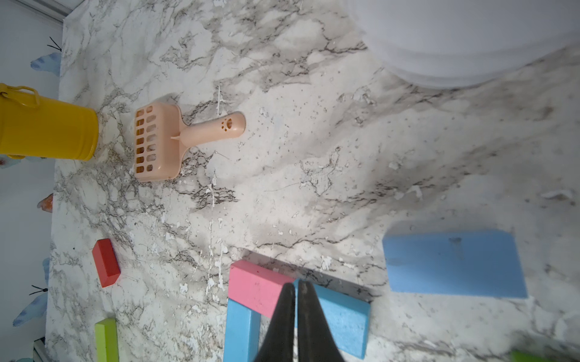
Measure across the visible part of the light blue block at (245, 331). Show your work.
True span ≈ 3.1 cm
Edge pixels: (225, 330), (259, 333)
Span in pixels = √((259 − 225)² + (333 − 330)²) = 34 px
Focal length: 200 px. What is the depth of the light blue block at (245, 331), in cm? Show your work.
Distance = focal length × true span / span in pixels = 200 × 3.1 / 34 = 18.2 cm
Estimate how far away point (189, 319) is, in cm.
22.8
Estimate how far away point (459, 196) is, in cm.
12.0
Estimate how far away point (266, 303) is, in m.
0.163
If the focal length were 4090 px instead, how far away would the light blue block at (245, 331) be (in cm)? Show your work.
Distance = focal length × true span / span in pixels = 4090 × 3.1 / 34 = 372.9 cm
